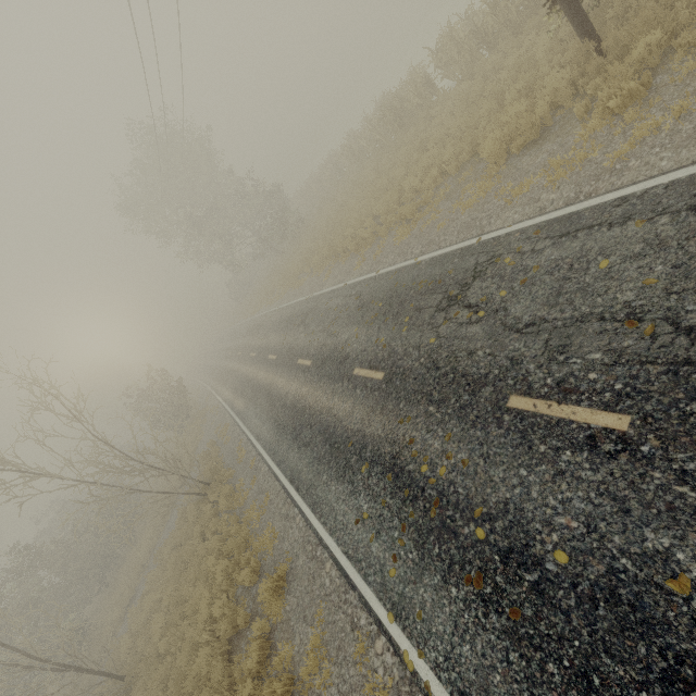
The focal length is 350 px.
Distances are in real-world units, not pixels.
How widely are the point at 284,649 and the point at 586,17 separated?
1440 centimetres

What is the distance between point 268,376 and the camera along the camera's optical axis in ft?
54.7

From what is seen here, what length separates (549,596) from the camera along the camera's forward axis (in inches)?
142

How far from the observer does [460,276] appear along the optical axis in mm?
7668

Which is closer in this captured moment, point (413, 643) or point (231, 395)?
point (413, 643)

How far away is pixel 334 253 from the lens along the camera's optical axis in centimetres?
1731

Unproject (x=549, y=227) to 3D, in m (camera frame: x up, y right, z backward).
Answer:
(2.14, 3.60, -6.21)

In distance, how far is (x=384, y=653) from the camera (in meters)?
5.06

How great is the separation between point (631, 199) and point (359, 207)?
49.6 feet

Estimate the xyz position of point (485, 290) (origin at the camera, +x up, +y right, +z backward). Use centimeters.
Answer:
(110, 266, -672)

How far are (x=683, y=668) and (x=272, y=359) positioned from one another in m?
16.3

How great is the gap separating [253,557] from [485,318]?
8.95 meters

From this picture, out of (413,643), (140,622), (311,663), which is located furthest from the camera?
(140,622)

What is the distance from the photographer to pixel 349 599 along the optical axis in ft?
20.0

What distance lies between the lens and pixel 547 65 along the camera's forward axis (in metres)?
9.27

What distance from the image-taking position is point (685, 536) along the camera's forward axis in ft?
9.80

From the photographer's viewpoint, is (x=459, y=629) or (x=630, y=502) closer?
(x=630, y=502)

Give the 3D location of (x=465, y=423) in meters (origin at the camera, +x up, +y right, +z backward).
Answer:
(-1.20, 1.87, -5.52)

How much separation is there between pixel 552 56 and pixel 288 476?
13536 mm

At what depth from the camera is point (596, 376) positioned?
422 cm

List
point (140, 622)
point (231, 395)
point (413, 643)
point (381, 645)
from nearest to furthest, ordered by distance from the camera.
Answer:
point (413, 643) < point (381, 645) < point (140, 622) < point (231, 395)

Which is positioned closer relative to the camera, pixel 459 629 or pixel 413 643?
pixel 459 629
